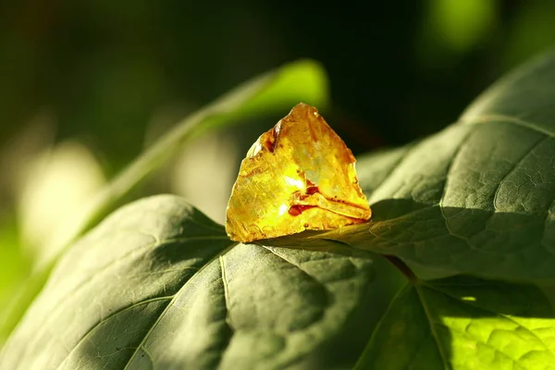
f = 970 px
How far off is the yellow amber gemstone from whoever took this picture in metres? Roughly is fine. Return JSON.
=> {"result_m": 0.16}
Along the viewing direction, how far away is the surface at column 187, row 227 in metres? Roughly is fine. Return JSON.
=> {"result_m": 0.16}
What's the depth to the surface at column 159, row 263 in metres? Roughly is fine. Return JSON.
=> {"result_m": 0.16}
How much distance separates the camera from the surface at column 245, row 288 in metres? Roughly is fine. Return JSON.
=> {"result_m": 0.14}
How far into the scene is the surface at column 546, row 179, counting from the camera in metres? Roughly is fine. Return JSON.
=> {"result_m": 0.15}
